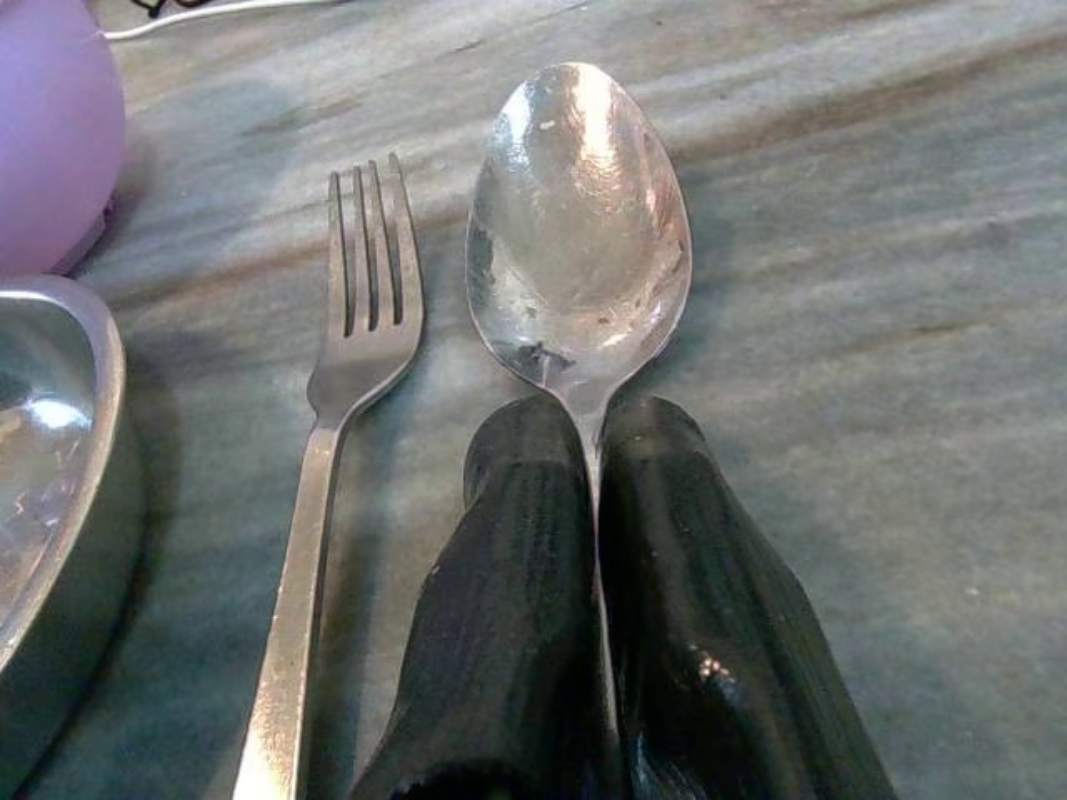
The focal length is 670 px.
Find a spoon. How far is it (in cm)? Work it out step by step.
Location: (579, 234)
Edge pixels: (465, 245), (681, 314)
Span in the image = √((681 − 465)² + (314 − 245)²) = 227 px
Real span ≈ 4.5 cm
Distance from the camera = focal length × real span / span in the image = 670 × 4.5 / 227 = 13.3 cm
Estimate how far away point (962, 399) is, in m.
0.097
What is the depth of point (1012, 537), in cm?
8.4
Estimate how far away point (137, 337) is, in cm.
16.9
